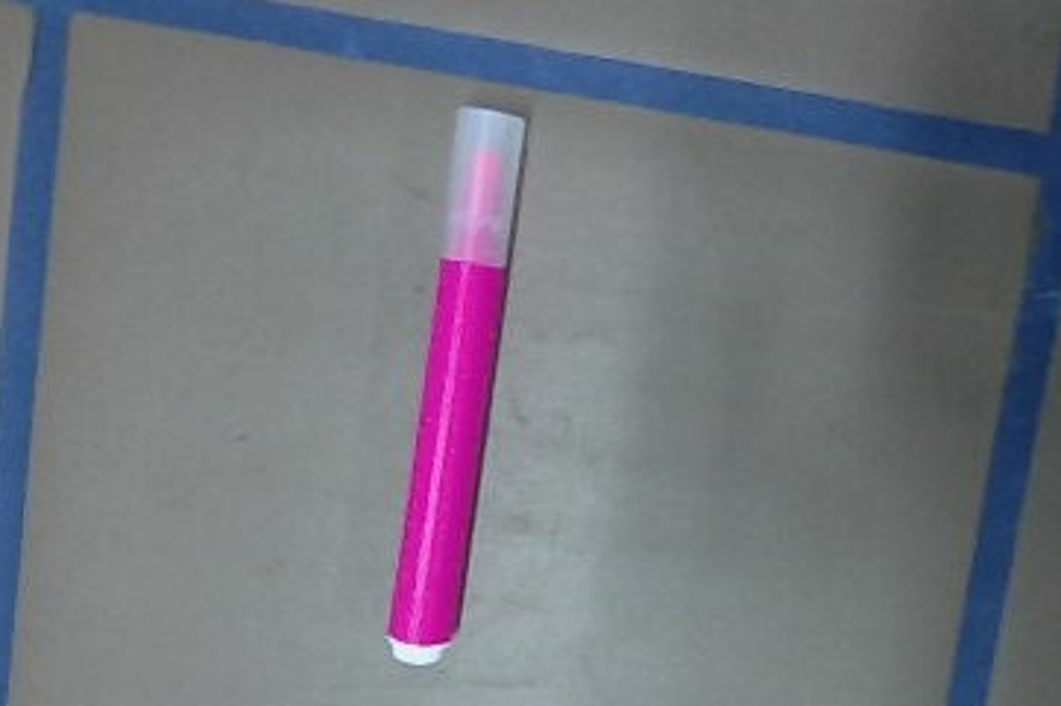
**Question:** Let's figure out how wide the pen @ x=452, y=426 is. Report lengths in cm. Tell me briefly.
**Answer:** Around 1.7cm, I'd say.

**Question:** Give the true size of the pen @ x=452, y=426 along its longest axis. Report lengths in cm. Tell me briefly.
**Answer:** Best guess, 13.5cm.

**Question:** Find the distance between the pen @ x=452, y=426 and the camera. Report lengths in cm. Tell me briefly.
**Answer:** It's 32.7cm away.

